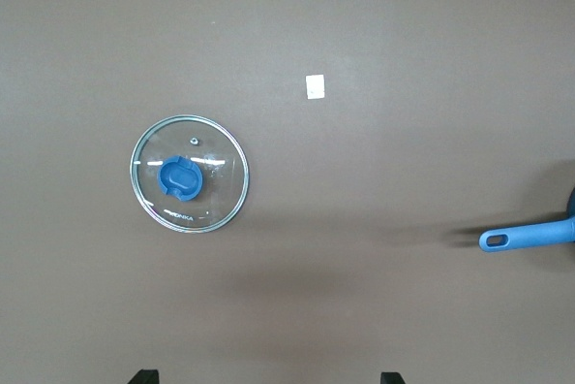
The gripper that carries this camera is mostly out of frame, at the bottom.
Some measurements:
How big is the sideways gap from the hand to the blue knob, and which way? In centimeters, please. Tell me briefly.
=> Just about 14.7cm left.
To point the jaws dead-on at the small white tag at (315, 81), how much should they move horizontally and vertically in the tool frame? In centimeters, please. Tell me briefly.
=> The offset is 3.7cm right and 24.4cm up.
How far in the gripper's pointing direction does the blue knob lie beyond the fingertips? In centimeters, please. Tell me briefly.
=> Looks like 35.3cm.
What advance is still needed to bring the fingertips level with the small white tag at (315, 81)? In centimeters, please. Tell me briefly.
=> Approximately 37.5cm.
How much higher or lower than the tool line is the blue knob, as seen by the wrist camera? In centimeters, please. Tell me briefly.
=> Around 11.3cm up, I think.
